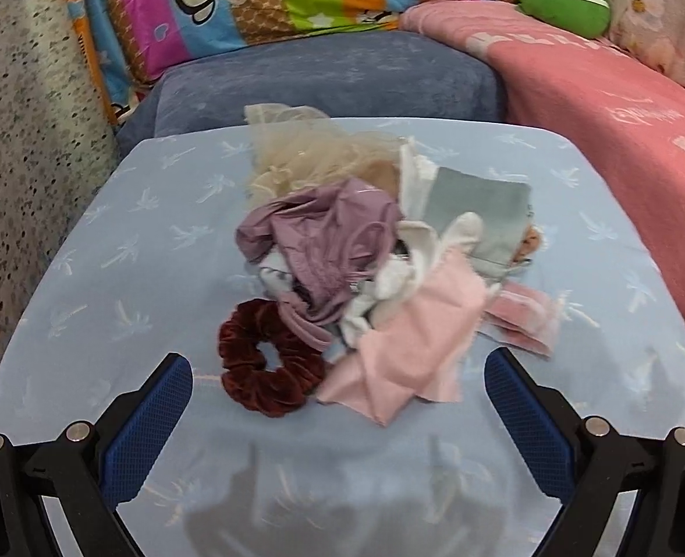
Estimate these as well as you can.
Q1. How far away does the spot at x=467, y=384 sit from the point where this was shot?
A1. Approx. 22 centimeters.

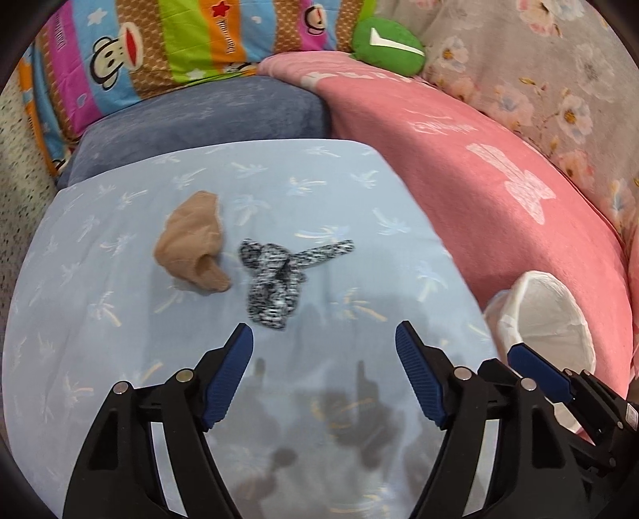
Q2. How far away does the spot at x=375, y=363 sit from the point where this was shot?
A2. Approx. 19 centimeters.

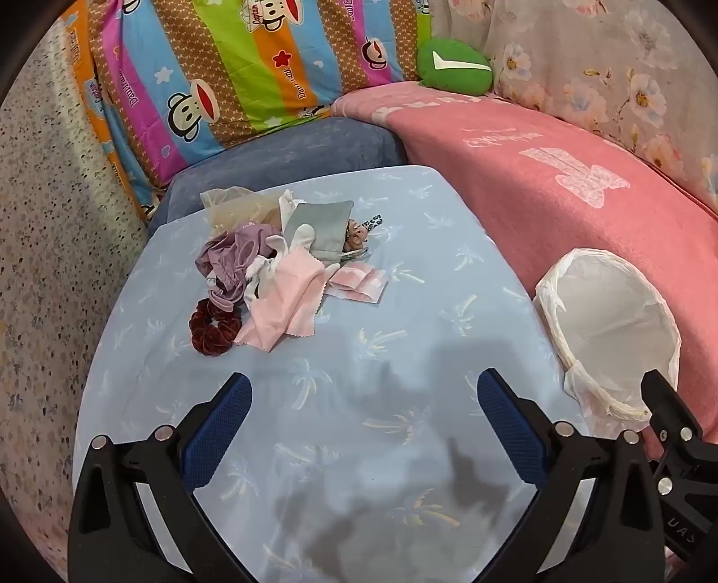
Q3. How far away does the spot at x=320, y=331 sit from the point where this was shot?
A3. Approx. 29 centimeters.

